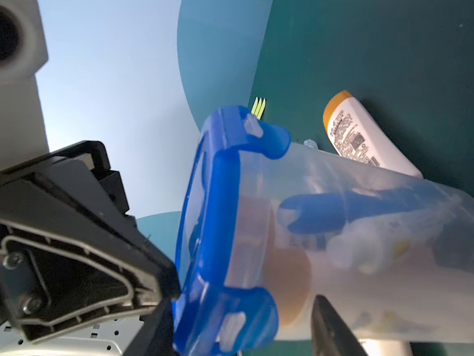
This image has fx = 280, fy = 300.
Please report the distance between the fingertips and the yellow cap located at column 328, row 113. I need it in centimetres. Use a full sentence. Measured at the fingertips, my distance to the yellow cap located at column 328, row 113 is 21.1 cm.
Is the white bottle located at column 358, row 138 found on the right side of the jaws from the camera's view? Yes
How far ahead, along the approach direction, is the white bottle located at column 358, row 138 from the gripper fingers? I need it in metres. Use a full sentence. The axial distance from the jaws to the white bottle located at column 358, row 138 is 0.134 m.
